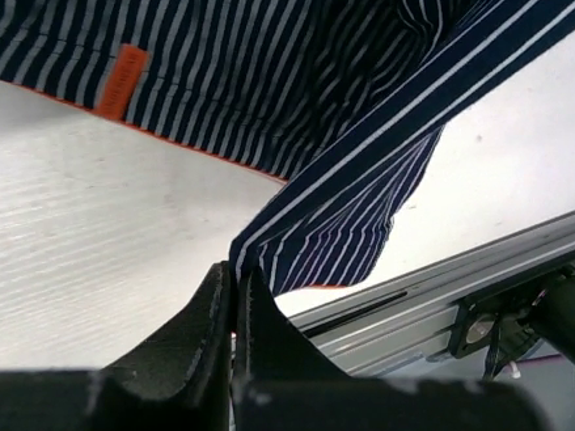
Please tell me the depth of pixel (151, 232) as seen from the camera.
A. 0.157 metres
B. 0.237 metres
B.
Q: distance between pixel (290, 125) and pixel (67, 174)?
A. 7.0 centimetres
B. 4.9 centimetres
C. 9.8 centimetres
C.
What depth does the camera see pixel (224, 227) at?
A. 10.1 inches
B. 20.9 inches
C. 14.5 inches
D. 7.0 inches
A.
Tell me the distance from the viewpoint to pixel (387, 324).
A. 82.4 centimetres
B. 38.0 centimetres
B.
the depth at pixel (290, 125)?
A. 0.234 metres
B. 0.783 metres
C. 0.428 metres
A.
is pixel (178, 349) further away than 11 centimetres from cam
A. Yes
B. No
B.
